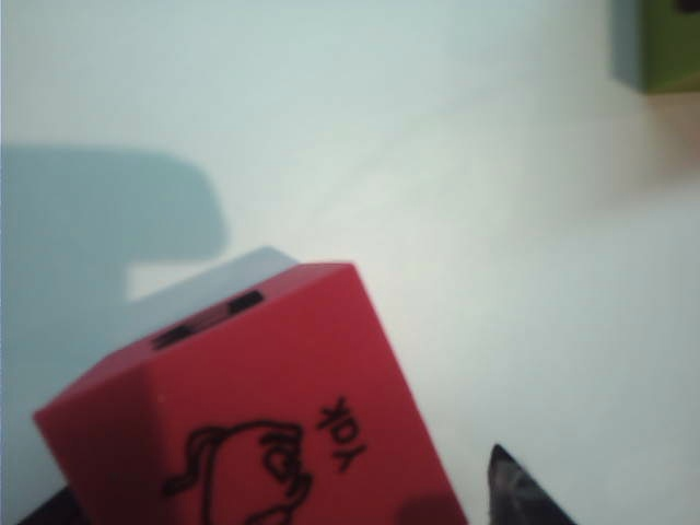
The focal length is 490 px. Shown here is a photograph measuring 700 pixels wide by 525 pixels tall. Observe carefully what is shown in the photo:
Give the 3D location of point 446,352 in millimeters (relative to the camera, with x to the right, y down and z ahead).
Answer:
(24, 24, 136)

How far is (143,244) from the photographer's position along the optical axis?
0.12 metres

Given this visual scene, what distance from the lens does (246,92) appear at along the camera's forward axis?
12.3cm

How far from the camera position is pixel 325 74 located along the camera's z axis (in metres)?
0.13

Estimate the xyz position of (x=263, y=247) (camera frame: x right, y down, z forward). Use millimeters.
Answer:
(-24, -4, 126)

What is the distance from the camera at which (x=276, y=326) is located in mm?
76

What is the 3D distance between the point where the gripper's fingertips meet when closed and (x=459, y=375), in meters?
0.06

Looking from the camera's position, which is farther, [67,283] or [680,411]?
[680,411]

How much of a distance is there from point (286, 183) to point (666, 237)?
0.11 m

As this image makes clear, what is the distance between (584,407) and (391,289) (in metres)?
0.07

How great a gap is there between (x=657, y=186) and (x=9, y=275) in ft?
0.57

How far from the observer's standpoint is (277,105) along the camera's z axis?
12.5 cm

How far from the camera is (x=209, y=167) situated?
4.81 inches

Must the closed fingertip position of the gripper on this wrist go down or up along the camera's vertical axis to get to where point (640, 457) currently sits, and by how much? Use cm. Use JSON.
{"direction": "down", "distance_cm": 2.0}

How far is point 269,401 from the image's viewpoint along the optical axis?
75 millimetres

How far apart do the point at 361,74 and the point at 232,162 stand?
0.04 m

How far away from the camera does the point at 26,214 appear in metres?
0.12

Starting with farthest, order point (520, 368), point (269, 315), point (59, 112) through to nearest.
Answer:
point (520, 368)
point (59, 112)
point (269, 315)

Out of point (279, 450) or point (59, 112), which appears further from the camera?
point (59, 112)

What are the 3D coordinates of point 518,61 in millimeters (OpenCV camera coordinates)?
(44, -55, 137)

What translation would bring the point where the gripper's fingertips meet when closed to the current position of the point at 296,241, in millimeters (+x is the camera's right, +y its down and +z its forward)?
(-7, -44, 32)

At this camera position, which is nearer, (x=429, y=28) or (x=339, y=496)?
(x=339, y=496)

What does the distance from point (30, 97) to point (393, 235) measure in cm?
9.2

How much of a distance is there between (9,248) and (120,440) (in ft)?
0.23

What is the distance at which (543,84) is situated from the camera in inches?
5.45

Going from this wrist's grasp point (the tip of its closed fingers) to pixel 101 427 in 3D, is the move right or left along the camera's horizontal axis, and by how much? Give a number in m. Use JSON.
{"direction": "left", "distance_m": 0.027}

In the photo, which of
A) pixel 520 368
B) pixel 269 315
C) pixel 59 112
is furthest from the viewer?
pixel 520 368
